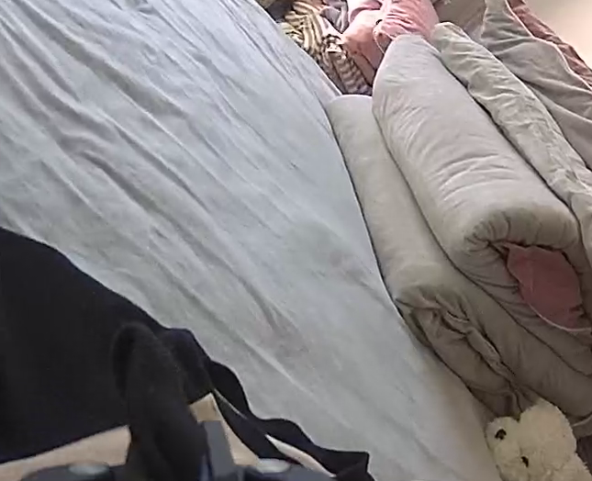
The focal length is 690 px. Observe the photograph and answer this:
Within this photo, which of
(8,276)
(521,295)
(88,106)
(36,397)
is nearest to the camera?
(36,397)

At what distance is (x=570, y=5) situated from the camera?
7.534ft

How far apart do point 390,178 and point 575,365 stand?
40.6cm

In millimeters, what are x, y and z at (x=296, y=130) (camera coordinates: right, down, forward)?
(3, -162, 1010)

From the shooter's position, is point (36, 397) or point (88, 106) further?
point (88, 106)

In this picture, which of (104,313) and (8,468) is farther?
(104,313)

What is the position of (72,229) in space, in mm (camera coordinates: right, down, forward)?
(-125, -7, 374)

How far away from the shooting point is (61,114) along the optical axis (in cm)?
44.5

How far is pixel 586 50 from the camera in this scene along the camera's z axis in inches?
82.26

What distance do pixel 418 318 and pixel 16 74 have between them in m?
0.59

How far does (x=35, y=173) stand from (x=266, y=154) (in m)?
0.45

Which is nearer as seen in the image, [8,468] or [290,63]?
[8,468]

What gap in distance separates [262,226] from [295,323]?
12.0cm

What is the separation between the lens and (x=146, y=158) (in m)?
0.51

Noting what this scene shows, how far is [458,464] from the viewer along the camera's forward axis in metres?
0.70

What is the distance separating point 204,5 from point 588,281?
2.290 ft

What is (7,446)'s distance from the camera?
8.94 inches

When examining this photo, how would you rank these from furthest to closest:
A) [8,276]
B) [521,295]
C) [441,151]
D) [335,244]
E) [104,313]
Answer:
[441,151], [521,295], [335,244], [104,313], [8,276]

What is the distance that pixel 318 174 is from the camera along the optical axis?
37.66 inches

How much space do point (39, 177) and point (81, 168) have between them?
2.10 inches

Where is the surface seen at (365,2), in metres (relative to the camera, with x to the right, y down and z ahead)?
(0.227, -0.710, 1.975)

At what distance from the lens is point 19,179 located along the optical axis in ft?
1.16

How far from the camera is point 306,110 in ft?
3.79
